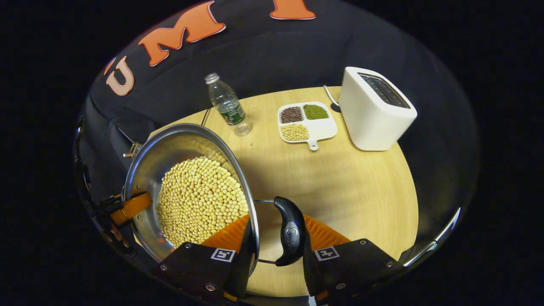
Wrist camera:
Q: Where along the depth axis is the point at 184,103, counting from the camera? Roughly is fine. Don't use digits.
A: forty-seven centimetres
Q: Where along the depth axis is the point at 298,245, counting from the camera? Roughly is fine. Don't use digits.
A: nine centimetres
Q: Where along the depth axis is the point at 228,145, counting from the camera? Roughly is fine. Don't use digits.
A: thirty-seven centimetres
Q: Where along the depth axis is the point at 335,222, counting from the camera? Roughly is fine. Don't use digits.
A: twenty-two centimetres
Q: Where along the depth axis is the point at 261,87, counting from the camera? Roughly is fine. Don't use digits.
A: fifty centimetres
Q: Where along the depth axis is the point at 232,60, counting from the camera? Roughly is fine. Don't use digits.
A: thirty-five centimetres
